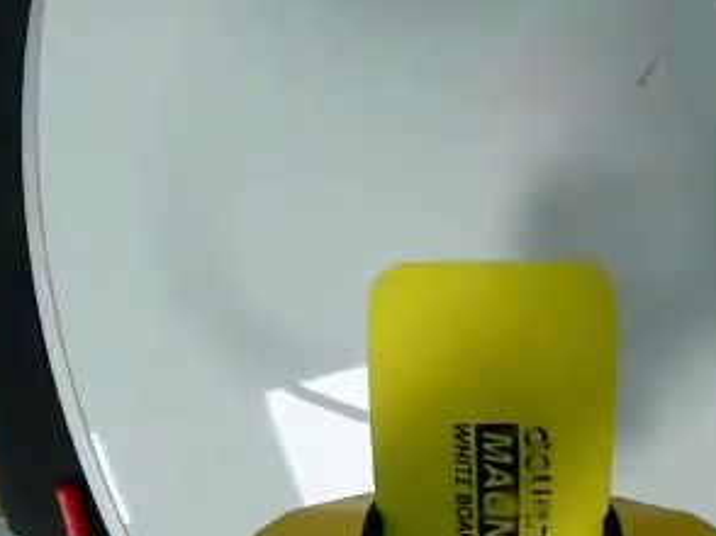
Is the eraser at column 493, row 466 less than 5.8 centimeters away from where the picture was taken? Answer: nope
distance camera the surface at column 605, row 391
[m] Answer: 0.082
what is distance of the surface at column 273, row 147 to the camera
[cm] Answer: 22.5
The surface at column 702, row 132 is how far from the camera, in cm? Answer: 17.1
